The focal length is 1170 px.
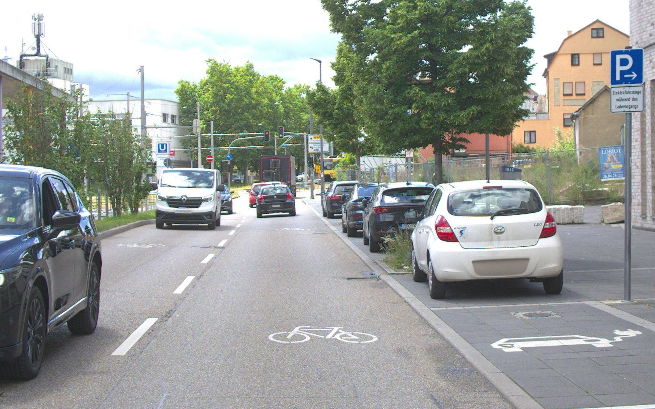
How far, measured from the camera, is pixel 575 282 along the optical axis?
16.8 m

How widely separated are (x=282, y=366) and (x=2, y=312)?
2.49 meters

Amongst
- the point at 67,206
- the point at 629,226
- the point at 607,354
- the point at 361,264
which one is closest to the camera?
the point at 607,354

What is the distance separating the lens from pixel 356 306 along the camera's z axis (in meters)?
14.8

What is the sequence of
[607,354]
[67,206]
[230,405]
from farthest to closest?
[67,206] → [607,354] → [230,405]

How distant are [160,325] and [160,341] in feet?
4.07

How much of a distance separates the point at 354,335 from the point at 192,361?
2281 mm

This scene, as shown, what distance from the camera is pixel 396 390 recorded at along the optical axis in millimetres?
8835

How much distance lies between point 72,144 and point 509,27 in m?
12.9

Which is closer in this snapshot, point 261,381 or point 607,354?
point 261,381

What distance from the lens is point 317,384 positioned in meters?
9.02

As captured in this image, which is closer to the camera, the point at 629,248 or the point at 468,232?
the point at 468,232

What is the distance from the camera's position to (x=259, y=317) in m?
13.6

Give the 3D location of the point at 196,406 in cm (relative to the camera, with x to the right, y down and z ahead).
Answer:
(-89, 140, 802)

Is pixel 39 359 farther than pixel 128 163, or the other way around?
pixel 128 163

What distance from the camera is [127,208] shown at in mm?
41245

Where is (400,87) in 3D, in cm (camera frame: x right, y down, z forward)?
(130, -193, 2011)

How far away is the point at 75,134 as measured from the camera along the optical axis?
3126 centimetres

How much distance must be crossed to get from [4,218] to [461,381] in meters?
4.11

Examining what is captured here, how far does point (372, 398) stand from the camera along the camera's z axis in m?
8.48

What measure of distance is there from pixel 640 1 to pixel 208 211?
47.7 ft

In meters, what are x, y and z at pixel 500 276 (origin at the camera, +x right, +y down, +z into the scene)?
(2.17, 0.94, 14.49)

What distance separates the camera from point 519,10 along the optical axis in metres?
20.9
